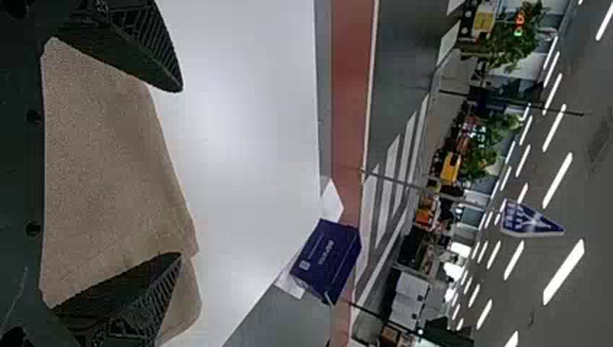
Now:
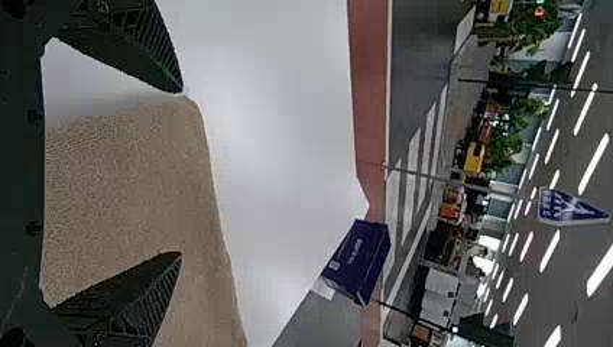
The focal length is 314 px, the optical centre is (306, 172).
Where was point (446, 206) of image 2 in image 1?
[421, 212]
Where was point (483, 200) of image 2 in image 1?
[457, 208]
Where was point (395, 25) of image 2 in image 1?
[380, 34]
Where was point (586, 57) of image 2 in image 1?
[558, 78]
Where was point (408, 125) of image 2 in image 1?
[388, 131]
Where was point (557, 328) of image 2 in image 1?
[515, 334]
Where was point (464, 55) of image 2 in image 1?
[447, 68]
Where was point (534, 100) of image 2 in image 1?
[509, 115]
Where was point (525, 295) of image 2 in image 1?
[489, 301]
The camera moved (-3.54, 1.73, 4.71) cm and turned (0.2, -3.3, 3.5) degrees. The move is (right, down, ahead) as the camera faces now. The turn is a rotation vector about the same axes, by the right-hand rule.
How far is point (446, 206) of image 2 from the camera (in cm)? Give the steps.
Match in image 1: (421, 212)
Lens distortion: small
With the camera's turn undone = (421, 212) rotated by (-0.2, 3.3, -3.5) degrees = (444, 206)
Parallax in x = 444 - 446 = -2 px, too small to triangulate
Estimated depth ≈ 853.7 cm
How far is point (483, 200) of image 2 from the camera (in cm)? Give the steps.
Match in image 1: (457, 208)
Lens distortion: small
With the camera's turn undone = (457, 208) rotated by (-0.2, 3.3, -3.5) degrees = (482, 200)
Parallax in x = 482 - 483 = -1 px, too small to triangulate
Estimated depth ≈ 1030.4 cm
